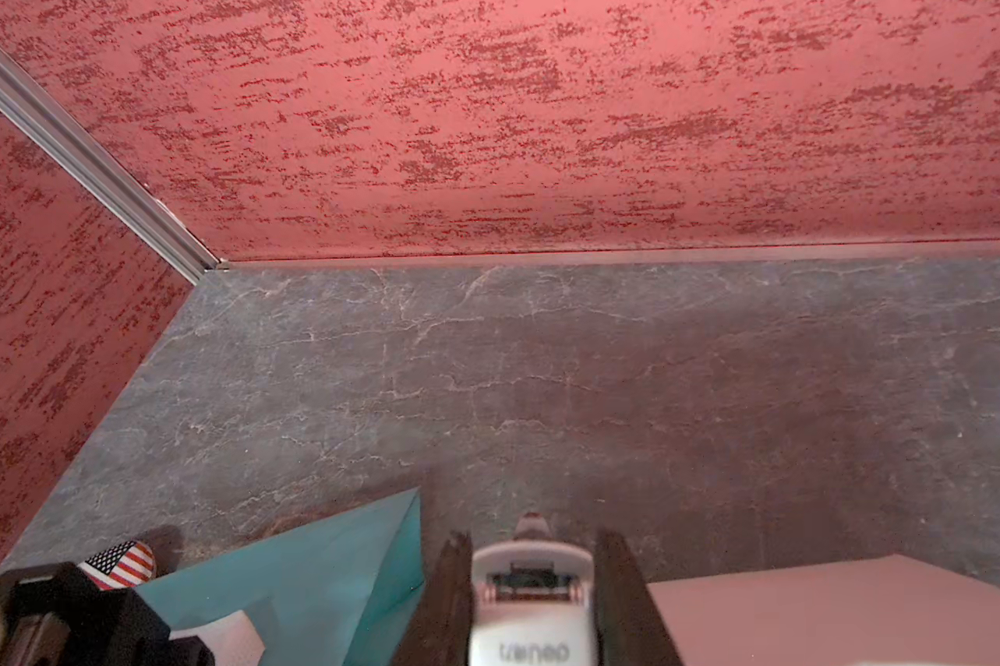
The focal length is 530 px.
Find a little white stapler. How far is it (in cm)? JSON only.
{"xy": [530, 640], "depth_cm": 6.8}
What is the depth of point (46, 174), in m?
0.599
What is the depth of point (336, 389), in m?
0.528
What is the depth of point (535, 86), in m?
0.419
